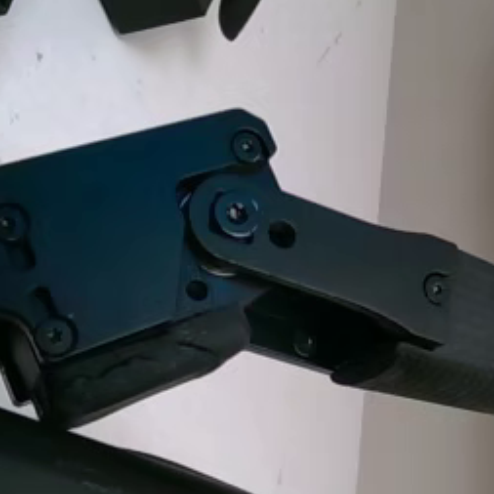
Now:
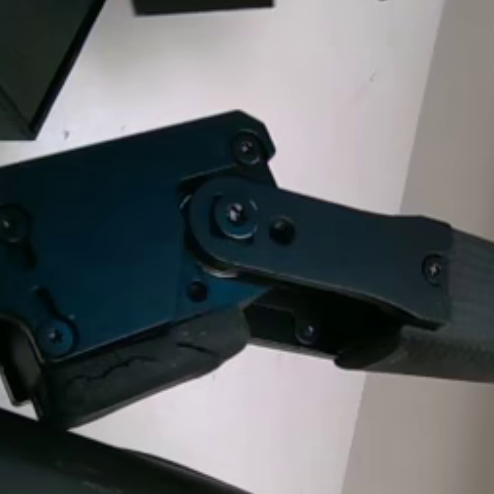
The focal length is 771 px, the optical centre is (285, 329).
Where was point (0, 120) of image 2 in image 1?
out of view
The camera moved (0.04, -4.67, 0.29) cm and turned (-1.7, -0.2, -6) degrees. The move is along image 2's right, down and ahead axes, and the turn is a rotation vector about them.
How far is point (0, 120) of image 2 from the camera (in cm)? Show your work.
Same point in image 1: out of view, so can't triangulate
Depth ≈ 19.3 cm
